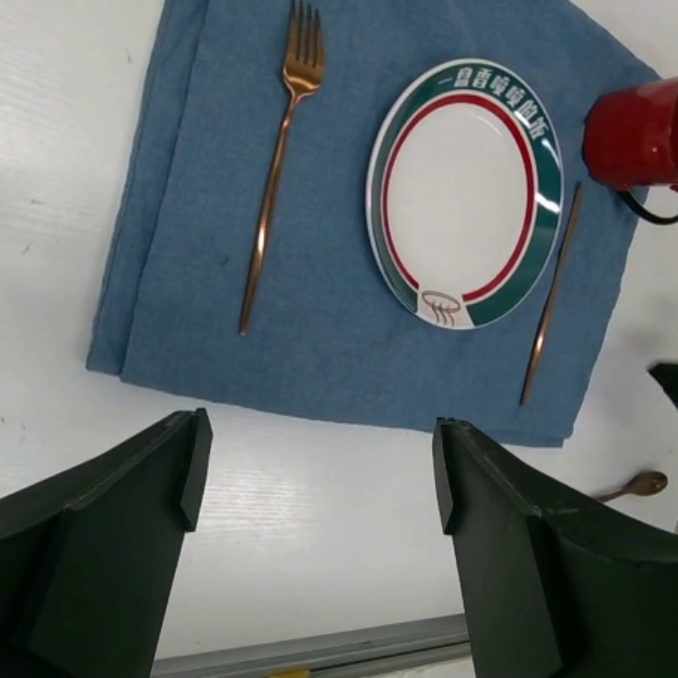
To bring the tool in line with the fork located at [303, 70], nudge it left.
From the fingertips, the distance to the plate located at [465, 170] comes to 0.366 metres.
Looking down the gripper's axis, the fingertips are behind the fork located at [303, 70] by 0.291 metres.
